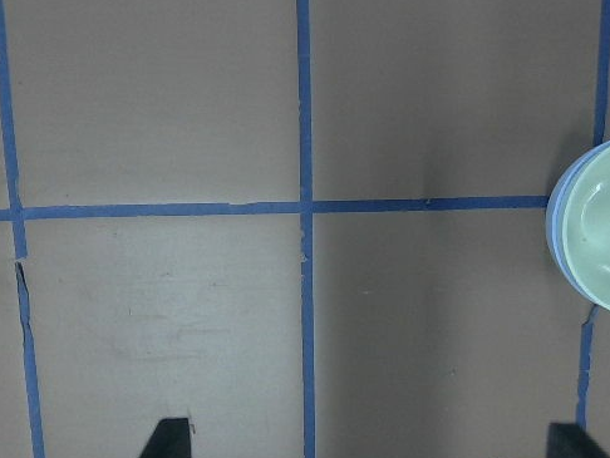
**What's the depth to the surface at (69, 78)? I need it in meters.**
Maybe 0.478 meters.

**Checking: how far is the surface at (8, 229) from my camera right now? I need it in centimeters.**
Somewhere near 49.4 centimeters.

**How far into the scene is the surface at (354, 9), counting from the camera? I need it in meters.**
0.472 meters.

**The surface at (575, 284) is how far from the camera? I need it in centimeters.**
It's roughly 44.9 centimeters from the lens.

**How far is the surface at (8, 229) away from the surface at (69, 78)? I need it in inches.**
Straight line: 5.4 inches.

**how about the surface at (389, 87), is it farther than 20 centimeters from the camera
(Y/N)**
Y

